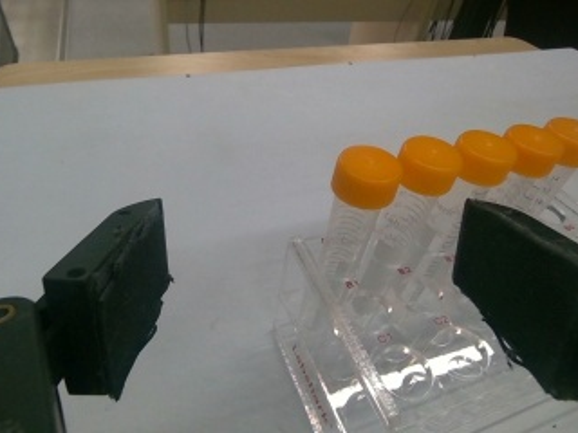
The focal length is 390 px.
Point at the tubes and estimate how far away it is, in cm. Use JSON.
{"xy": [430, 166], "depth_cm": 12.7}
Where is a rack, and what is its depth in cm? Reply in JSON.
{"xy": [358, 359], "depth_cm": 12.7}
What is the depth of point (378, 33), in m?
1.984
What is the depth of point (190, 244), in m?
0.251
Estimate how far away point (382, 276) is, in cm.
15.7
